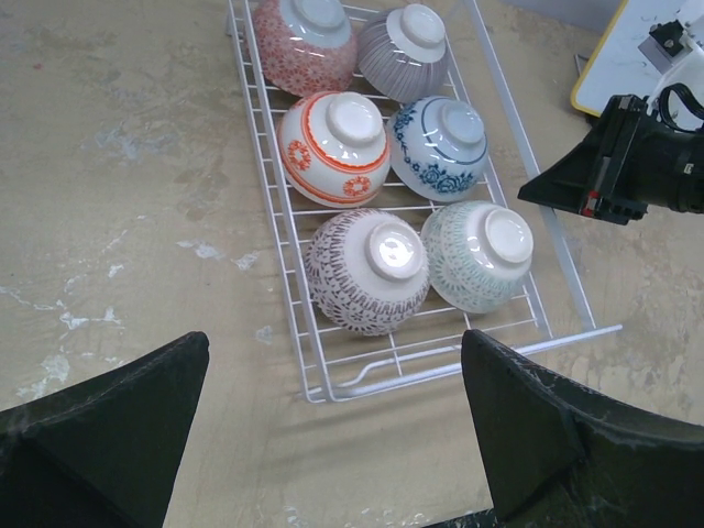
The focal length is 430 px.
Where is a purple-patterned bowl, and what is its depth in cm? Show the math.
Pixel: (404, 52)
Opposite edges: (359, 66), (447, 44)
Apparent span = √((447 - 359)² + (66 - 44)²) = 91 px
Physical span ≈ 9.2 cm
Distance from the camera = focal length · physical span / apparent span = 430 · 9.2 / 91 = 43.5 cm
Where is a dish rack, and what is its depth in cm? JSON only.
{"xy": [343, 365], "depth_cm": 39.8}
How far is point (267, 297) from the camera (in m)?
0.390
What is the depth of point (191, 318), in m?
0.359
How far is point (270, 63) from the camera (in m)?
0.408
